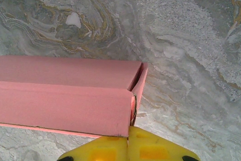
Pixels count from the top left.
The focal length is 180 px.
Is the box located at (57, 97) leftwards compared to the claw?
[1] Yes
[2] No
[1]
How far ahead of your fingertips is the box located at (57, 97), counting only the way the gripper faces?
0.7 inches
